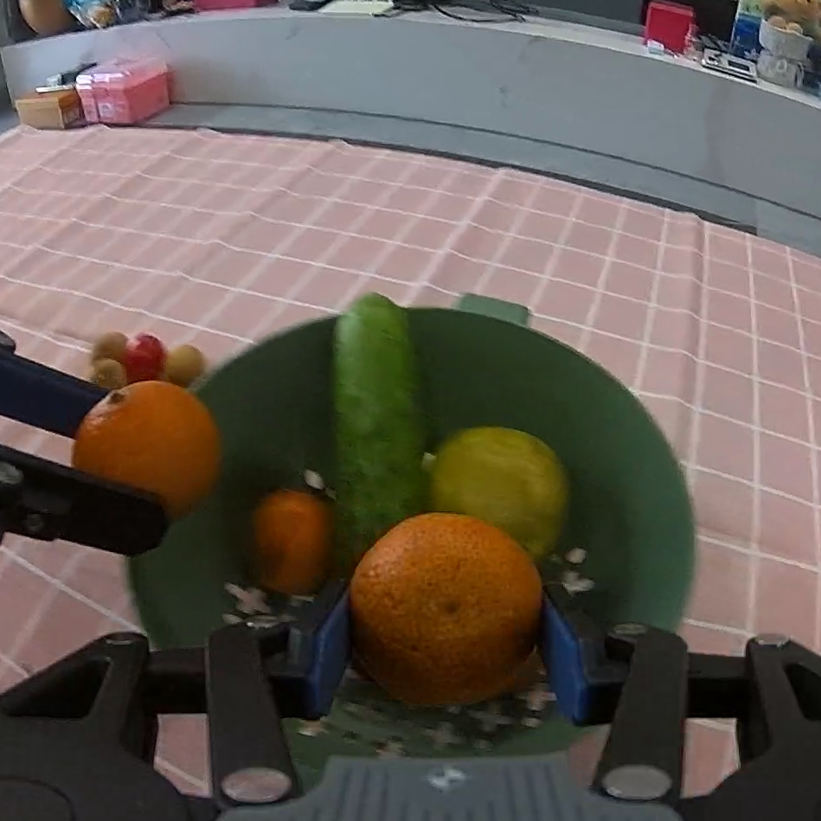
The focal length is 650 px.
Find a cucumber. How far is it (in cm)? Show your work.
Location: (379, 428)
Edges: (334, 434), (424, 433)
Size in the image = √((424 - 334)² + (434 - 433)²) = 90 px
Physical size ≈ 3.3 cm
Depth = focal length × physical size / size in the image = 650 × 3.3 / 90 = 23.8 cm
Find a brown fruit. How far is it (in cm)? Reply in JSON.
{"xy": [446, 593], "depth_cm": 12.3}
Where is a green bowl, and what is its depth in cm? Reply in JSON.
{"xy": [490, 370], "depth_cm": 27.3}
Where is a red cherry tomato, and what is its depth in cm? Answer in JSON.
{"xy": [144, 362], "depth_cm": 33.2}
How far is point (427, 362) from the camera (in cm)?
27.7
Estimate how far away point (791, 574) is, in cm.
27.9
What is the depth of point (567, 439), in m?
0.264
